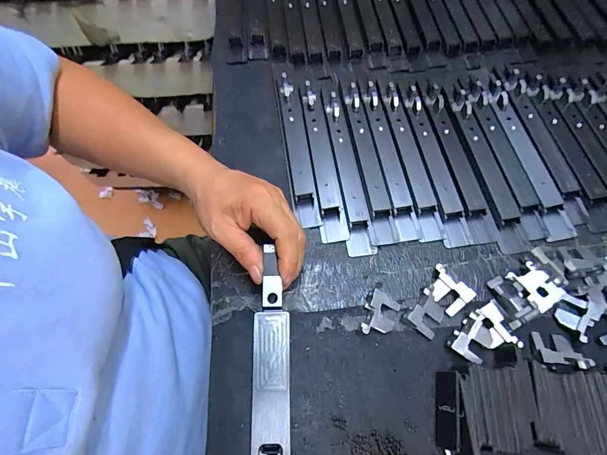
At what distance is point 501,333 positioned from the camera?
26.5 cm

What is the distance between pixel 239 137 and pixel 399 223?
187 mm

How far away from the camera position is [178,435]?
10.65 inches

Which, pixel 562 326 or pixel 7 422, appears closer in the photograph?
pixel 7 422

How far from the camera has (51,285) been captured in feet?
0.613

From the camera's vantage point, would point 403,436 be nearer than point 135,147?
Yes

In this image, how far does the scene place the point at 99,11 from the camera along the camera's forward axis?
0.642 m

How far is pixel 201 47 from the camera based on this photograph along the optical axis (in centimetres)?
70.6

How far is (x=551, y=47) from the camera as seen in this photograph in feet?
1.344

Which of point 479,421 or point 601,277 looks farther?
point 601,277

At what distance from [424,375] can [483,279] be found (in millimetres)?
99

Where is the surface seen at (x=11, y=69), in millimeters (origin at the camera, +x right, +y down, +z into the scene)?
(-208, -112, 249)

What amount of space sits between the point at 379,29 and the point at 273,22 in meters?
0.133

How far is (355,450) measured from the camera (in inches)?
9.45

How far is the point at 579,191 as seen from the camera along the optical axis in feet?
1.048

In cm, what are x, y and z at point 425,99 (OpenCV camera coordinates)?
(13.2, -13.9, 37.8)

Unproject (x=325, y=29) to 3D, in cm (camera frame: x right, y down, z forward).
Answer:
(2.7, -24.7, 43.5)

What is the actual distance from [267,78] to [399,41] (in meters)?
0.162

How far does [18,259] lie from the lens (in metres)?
0.177

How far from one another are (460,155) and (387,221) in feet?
0.336

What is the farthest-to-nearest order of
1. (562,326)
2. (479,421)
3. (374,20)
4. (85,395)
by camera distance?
(374,20)
(562,326)
(479,421)
(85,395)

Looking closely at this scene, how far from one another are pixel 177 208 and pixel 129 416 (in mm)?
1070

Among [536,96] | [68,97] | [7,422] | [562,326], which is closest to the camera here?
[7,422]
